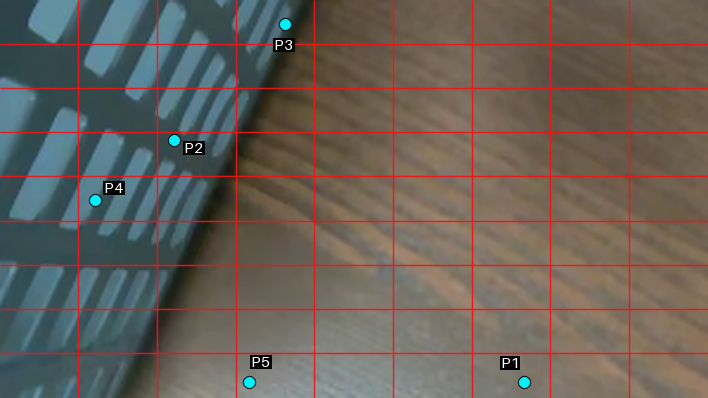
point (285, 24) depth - 12.5 inches
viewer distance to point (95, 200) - 8.5 inches
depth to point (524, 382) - 12.6 inches
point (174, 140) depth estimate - 9.9 inches
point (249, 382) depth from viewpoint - 13.3 inches
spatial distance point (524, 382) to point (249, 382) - 4.7 inches
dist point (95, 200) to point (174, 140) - 1.6 inches
